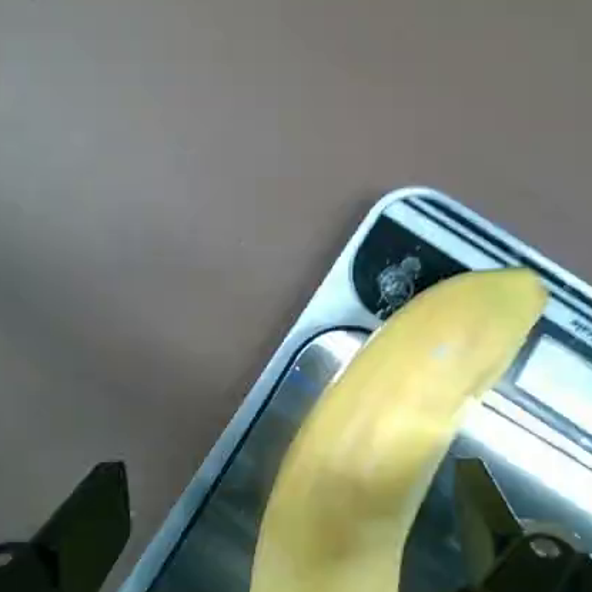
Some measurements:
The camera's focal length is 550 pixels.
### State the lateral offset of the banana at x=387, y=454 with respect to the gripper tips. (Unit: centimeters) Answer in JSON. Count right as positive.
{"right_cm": 2.5}

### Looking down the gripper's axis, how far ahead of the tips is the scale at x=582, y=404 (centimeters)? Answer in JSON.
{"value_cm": 3.5}

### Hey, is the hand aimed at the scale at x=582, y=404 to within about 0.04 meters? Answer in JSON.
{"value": false}

